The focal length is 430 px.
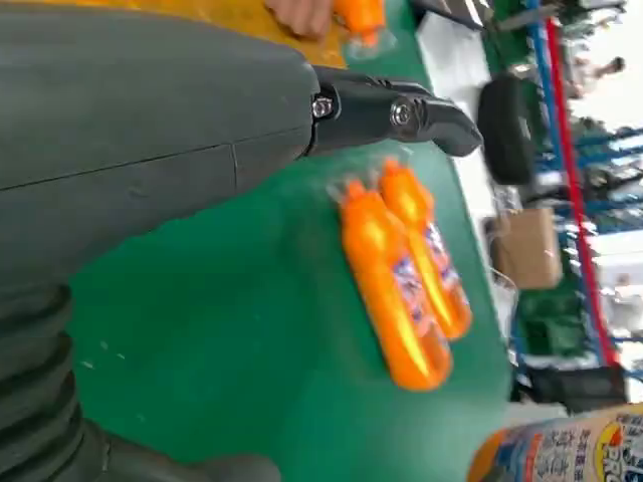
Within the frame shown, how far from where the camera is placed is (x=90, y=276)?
11.14 inches

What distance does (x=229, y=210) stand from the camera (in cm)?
37.8

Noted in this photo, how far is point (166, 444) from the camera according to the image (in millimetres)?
308

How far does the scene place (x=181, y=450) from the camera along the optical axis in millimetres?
316

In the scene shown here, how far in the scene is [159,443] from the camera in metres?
0.304

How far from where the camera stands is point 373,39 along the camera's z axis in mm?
522
